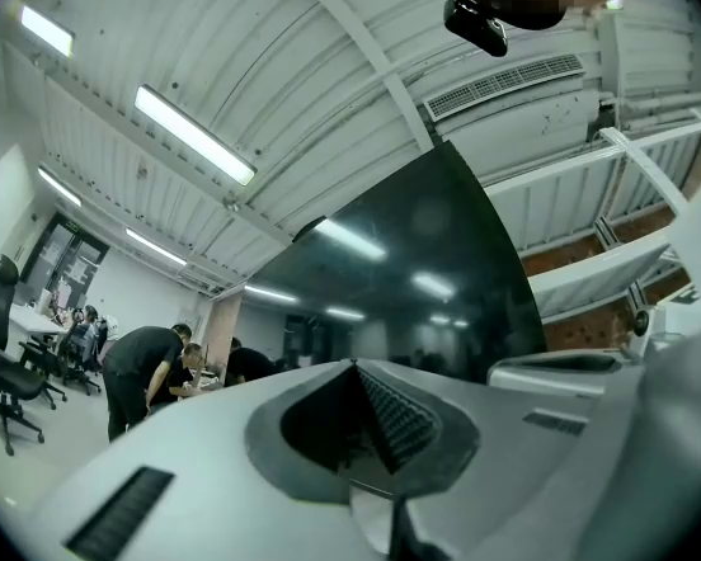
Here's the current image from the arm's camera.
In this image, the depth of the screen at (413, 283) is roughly 0.337 m.
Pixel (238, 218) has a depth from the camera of 1.983 m.
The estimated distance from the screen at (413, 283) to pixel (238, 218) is 2.300 m.
